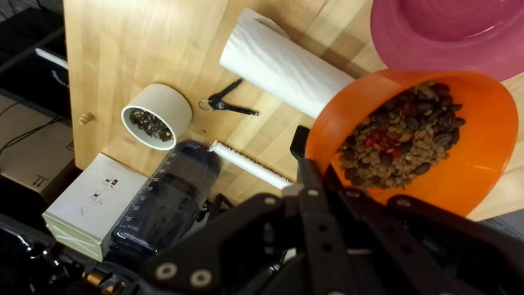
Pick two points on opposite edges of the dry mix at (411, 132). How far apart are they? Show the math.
Real size ~ 8.0 cm
Opposite edges: (348, 180), (453, 101)
Size in the image = sqrt((453 - 348)**2 + (180 - 101)**2) = 131 px
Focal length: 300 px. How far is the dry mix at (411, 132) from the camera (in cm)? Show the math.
Distance = focal length * real size / size in the image = 300 * 8.0 / 131 = 18.3 cm
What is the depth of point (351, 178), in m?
0.205
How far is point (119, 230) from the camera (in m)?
0.386
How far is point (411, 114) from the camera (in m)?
0.188
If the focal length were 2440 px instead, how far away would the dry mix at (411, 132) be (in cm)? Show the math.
Distance = focal length * real size / size in the image = 2440 * 8.0 / 131 = 149.0 cm
